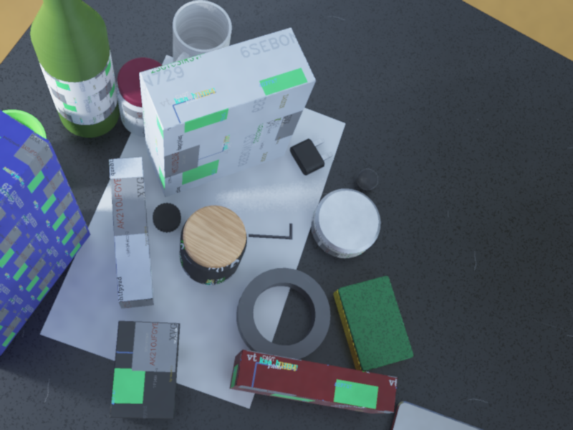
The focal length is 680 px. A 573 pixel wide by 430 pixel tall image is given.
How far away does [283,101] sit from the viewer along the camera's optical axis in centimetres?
71.6

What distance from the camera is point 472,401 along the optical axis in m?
0.848

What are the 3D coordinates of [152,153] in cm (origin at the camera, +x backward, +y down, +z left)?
(-80.9, -7.4, 15.9)

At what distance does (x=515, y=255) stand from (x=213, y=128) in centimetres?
46.1

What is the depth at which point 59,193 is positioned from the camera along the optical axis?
25.30 inches

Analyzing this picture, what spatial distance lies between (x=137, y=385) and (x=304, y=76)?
347 mm

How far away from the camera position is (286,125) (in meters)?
0.793

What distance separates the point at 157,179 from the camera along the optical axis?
0.862m

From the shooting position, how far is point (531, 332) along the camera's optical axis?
34.92 inches

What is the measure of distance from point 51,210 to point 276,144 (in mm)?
299

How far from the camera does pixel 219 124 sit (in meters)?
0.703

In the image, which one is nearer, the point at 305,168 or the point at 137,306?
the point at 137,306

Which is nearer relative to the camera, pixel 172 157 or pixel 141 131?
pixel 172 157

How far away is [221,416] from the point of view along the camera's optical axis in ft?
2.608

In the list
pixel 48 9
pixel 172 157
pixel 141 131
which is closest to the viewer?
pixel 48 9

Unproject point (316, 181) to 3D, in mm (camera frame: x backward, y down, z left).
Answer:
(-898, -44, -40)

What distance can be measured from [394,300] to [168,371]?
0.313m
